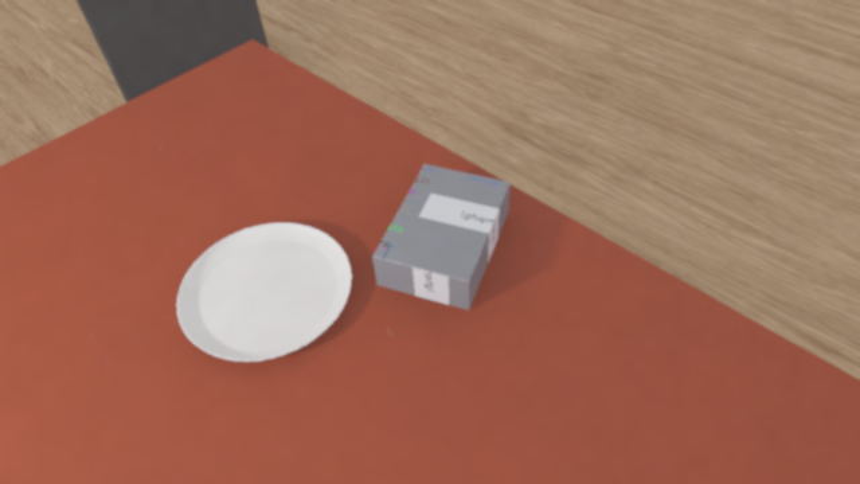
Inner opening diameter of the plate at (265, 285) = 5.9 in
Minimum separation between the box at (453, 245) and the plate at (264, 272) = 0.9 in
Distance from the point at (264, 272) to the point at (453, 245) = 7.0 in
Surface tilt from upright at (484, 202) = 90°
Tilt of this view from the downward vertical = 42°
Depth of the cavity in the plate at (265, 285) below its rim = 0.4 in
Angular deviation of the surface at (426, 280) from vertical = 0°
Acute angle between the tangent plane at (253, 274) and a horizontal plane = 0°
